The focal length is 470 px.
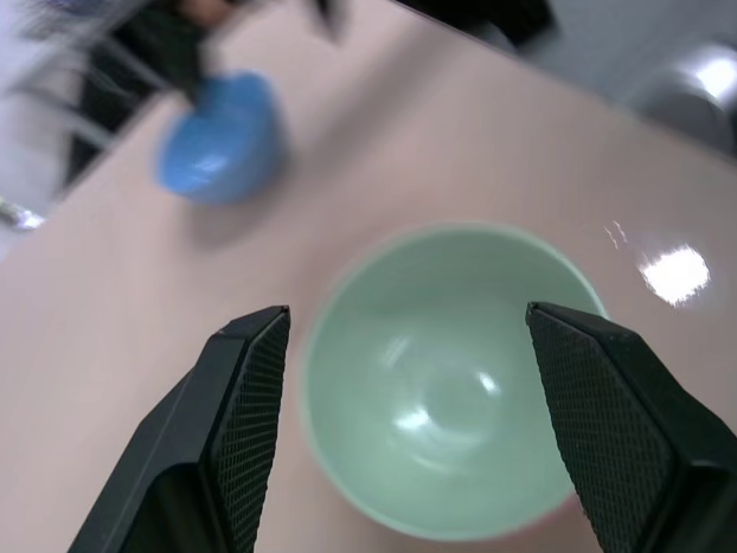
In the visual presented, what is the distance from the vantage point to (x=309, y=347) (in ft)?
0.693

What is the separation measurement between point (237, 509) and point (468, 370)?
18.1cm

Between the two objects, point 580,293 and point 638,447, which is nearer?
point 638,447

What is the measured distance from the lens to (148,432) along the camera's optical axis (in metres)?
0.062

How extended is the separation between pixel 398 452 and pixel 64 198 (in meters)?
0.647

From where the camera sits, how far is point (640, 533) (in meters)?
0.062

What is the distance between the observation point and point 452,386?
233 mm

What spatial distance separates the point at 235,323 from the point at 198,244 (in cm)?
36.6

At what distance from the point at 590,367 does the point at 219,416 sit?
0.057 metres

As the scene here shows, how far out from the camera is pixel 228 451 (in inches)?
2.48

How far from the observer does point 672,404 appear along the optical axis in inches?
2.45

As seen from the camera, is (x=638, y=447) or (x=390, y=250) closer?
(x=638, y=447)

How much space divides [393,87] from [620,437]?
377mm

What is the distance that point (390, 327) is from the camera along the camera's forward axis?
0.237m

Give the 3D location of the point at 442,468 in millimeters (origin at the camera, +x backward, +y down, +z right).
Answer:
(-207, 86, 33)

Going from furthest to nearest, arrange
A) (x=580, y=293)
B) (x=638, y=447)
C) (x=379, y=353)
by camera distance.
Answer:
(x=379, y=353), (x=580, y=293), (x=638, y=447)

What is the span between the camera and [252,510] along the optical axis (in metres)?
0.073

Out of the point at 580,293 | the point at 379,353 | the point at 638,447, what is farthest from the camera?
the point at 379,353

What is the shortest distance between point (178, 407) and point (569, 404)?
0.215ft

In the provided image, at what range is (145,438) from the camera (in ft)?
0.200

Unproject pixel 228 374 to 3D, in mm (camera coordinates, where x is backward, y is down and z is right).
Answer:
(-69, 15, -21)

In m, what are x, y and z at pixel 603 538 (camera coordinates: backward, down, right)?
(-0.071, 0.040, 0.036)

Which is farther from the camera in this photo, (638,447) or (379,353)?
(379,353)
